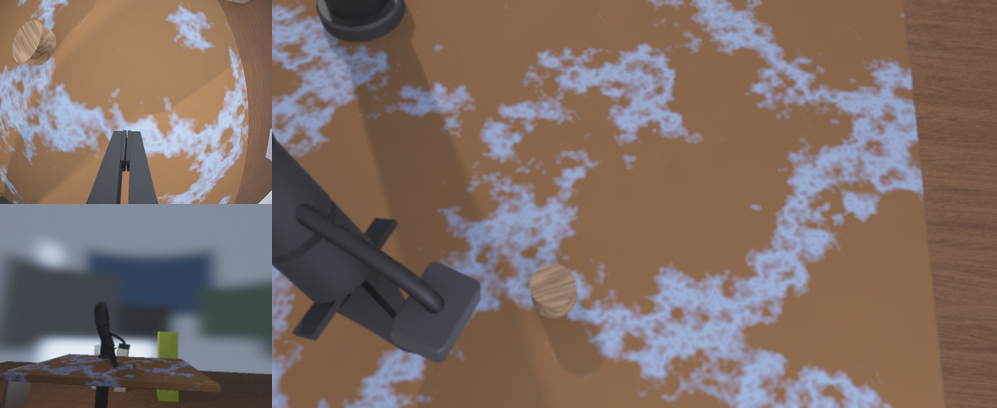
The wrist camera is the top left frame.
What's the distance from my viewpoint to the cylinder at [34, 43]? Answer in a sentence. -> The depth is 7.2 centimeters.
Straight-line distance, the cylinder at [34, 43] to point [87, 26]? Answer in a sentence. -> The distance is about 5.1 centimeters.
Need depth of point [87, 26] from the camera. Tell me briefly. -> Close to 9.6 centimeters.
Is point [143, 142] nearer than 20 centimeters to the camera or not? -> Yes
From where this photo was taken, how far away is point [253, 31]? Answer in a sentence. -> Point [253, 31] sits about 100.5 centimeters away.
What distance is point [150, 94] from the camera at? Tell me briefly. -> Around 10.7 centimeters.
